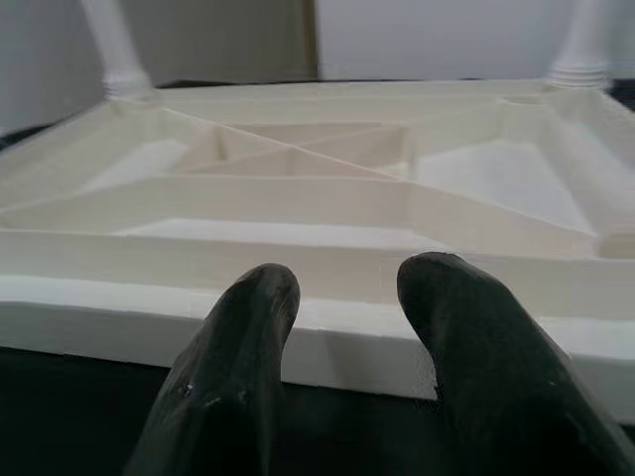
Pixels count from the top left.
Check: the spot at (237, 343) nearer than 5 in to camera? Yes
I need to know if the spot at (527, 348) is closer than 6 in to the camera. Yes
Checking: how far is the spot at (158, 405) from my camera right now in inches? Around 2.4 in
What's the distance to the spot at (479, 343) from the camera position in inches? Around 2.6 in
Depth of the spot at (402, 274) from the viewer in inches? Around 3.8 in
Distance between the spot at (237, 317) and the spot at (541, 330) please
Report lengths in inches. Around 2.0 in
